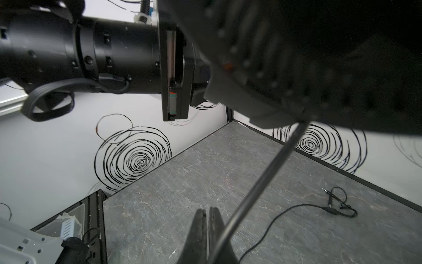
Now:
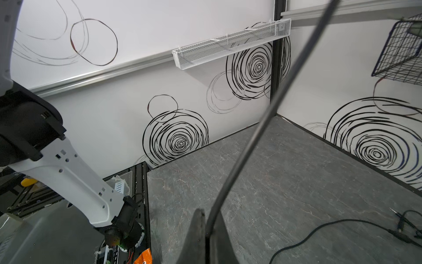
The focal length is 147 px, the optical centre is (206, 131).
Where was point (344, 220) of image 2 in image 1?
[291, 207]
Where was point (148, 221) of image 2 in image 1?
[105, 258]
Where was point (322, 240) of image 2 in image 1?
[276, 230]
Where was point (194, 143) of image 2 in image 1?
[156, 159]
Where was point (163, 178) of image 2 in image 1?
[122, 204]
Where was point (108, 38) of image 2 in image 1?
hidden
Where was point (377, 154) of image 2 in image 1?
[311, 144]
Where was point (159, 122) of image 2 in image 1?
[112, 143]
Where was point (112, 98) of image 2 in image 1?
[48, 125]
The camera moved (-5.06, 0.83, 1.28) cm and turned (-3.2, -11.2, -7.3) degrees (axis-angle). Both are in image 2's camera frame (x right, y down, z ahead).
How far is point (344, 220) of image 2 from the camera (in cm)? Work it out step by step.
In image 1: (291, 207)
Lens distortion: small, but non-square pixels can throw off triangulation
Estimated depth ≈ 37.3 cm
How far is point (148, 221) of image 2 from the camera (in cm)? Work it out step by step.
In image 1: (105, 258)
Lens distortion: small, but non-square pixels can throw off triangulation
Estimated depth ≈ 46.9 cm
